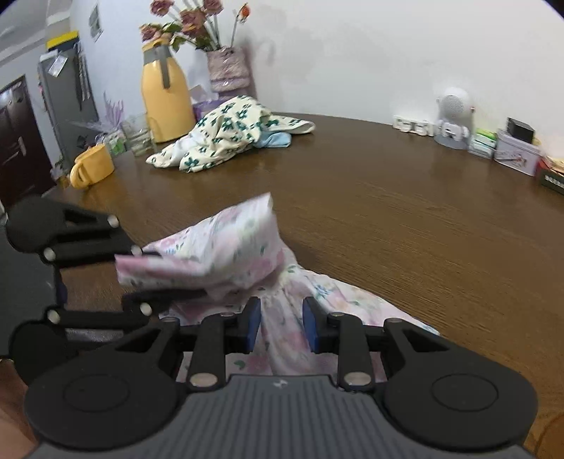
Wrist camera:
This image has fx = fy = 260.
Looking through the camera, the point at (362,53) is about 52.4 centimeters away.
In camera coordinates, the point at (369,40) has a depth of 48.9 centimeters.
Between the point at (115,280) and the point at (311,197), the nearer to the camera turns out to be the point at (115,280).
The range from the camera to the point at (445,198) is 30.9 centimeters.
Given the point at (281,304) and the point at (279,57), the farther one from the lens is the point at (279,57).
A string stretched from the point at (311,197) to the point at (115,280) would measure 26.7 centimeters.
